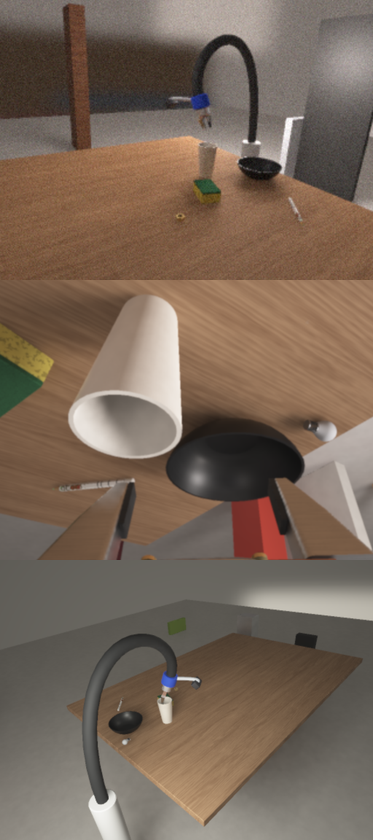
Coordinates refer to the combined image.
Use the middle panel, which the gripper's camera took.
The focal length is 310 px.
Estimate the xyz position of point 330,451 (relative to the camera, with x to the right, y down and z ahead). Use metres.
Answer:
(0.690, 0.150, 1.503)

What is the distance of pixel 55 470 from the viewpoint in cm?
47.7

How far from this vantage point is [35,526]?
2479 mm

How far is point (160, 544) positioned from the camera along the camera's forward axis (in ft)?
8.83

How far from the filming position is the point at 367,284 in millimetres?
226

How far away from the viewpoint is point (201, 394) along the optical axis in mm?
331

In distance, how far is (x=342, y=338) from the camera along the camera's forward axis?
10.49 inches

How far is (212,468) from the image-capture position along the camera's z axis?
16.61 inches

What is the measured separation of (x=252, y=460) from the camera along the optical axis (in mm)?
413

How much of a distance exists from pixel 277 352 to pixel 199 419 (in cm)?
12.3

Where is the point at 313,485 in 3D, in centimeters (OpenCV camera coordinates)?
(65.1, 33.5, 161.9)

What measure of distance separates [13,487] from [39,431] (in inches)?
7.43
